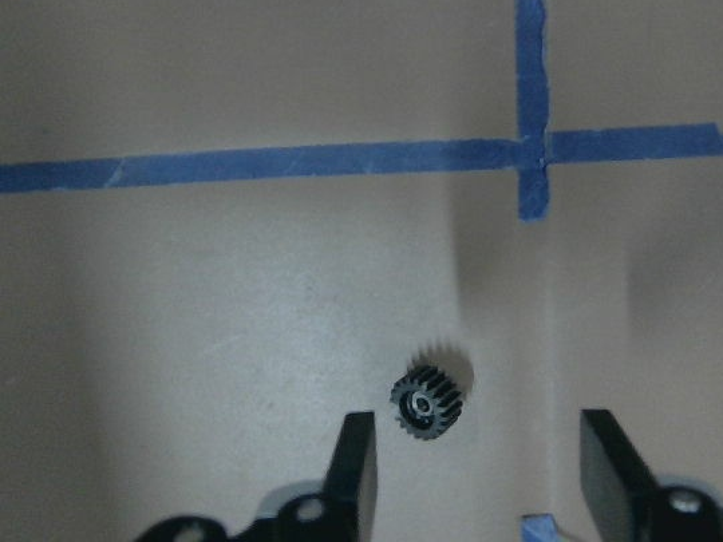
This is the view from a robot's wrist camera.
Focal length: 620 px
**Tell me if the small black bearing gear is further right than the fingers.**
nope

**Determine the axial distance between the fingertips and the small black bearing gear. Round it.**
4 centimeters

